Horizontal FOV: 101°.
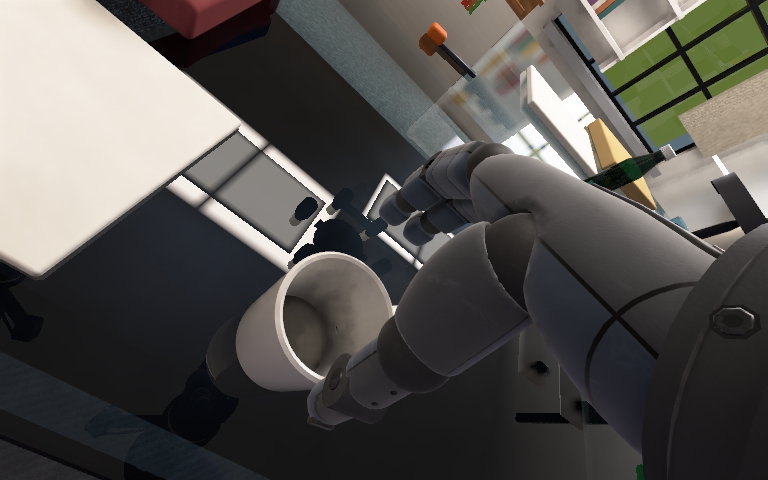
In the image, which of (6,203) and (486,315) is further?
(6,203)

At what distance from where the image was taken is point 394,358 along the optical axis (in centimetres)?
8.4

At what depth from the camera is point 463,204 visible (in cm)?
14.4

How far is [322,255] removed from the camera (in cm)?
18.6

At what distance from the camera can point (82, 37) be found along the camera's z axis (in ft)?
0.750

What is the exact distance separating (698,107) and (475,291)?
4415mm

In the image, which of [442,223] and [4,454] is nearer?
[442,223]

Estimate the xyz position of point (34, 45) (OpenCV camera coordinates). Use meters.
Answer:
(-0.229, -0.127, 0.209)

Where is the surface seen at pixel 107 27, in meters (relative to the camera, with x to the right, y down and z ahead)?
(-0.211, -0.162, 0.243)

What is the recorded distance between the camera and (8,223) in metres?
0.169

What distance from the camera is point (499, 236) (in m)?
0.071

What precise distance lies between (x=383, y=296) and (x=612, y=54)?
3.744 m

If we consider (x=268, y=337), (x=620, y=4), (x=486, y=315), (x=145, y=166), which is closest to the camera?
(x=486, y=315)

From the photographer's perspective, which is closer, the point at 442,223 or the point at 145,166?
the point at 442,223

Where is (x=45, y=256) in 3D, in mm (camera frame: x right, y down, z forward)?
(-184, 9, 173)

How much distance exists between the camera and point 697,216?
10.239ft

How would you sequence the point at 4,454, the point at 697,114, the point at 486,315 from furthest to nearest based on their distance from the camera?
1. the point at 697,114
2. the point at 4,454
3. the point at 486,315

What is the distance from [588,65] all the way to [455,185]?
13.192ft

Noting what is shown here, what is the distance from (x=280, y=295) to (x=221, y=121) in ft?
0.619

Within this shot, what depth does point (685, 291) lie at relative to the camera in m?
0.044

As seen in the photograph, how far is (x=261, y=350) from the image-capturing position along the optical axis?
0.575 feet

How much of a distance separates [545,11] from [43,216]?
152.72 inches

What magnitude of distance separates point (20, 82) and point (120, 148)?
61 mm
